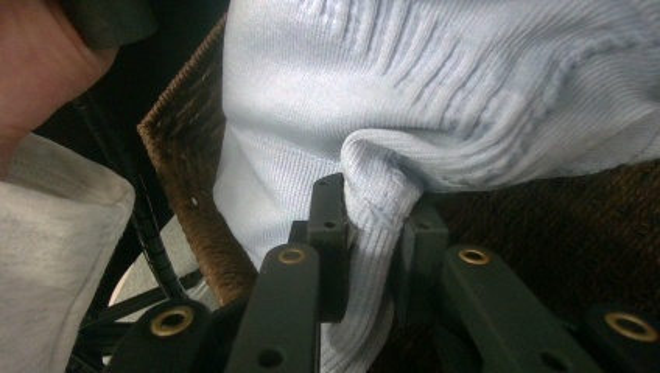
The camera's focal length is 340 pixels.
Which lies at a shorter distance from the camera: the surface at 80,62 or the surface at 623,89?
the surface at 623,89
What's the distance between the surface at 80,62 and the surface at 277,275? Round it.
0.11 m
At what distance from the camera does the surface at 277,275 appear? Round it.
0.07 m
Could you check which is nearer to the camera, the surface at 573,179 or the surface at 349,277?
the surface at 349,277
Roughly how far is the surface at 458,255 from the surface at 349,277 in the actual scene? Round it.
0.03 m
Is the surface at 298,241 more than 0.2 m from where the picture was taken?
nope
Give the depth of the surface at 458,255 relative to the camera. Round it.
0.07 m
